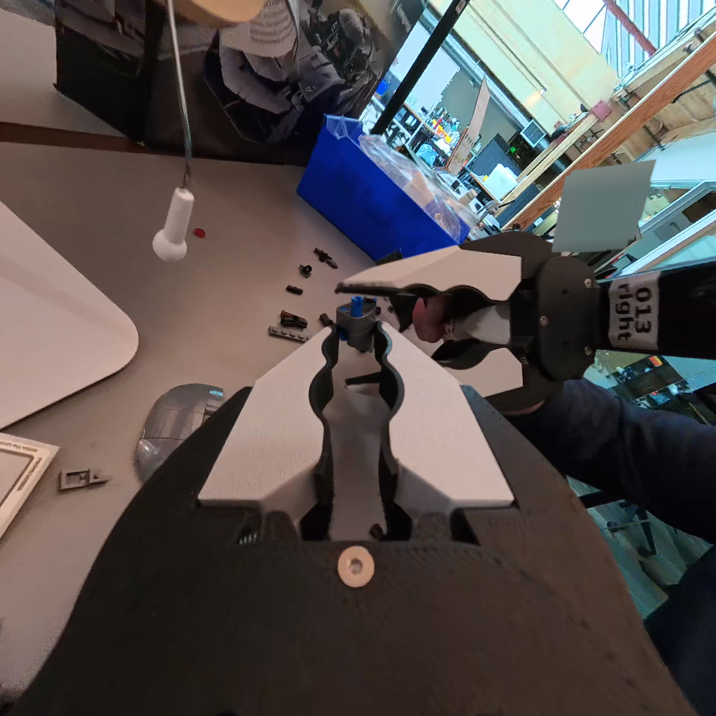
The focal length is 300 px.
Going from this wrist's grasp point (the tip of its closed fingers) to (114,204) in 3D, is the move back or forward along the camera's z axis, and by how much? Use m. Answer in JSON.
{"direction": "forward", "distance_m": 0.074}

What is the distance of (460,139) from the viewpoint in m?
1.71

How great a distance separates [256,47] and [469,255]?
190 mm

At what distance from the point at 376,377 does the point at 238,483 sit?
0.09 metres

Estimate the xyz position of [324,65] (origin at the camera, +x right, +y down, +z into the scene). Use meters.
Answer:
(-0.042, -0.365, 0.374)

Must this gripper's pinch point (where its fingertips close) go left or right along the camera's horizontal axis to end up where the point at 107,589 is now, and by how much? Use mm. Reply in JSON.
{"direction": "left", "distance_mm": 42}

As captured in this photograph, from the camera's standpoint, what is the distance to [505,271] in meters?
0.16

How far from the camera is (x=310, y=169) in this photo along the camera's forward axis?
412 mm

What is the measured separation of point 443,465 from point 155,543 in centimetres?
6.0

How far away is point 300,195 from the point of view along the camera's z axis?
0.44 m

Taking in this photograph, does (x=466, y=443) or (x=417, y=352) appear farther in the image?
(x=417, y=352)

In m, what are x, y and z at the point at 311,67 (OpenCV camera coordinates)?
(-0.056, -0.351, 0.363)

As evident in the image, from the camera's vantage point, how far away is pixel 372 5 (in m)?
0.36

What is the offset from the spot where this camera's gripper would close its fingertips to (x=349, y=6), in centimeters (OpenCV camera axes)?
(-0.9, -38.1, 18.7)

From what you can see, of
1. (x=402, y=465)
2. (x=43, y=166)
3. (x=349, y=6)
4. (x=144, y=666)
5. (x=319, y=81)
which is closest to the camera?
(x=144, y=666)

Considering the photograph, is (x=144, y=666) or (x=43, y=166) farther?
(x=43, y=166)

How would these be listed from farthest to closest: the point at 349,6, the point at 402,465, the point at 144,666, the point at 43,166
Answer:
the point at 349,6 → the point at 43,166 → the point at 402,465 → the point at 144,666

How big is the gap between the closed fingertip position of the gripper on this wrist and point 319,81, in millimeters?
421

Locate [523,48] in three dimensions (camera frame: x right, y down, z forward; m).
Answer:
(2.626, -4.900, 4.758)

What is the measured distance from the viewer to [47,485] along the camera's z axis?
124 millimetres

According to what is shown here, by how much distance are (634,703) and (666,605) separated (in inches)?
16.92

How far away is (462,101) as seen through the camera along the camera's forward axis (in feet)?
15.22

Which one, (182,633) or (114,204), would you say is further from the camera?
(114,204)

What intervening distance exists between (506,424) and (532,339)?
11.3 cm

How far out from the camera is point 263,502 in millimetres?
62

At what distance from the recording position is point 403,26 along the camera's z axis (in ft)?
1.42

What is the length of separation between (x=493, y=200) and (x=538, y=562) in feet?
19.22
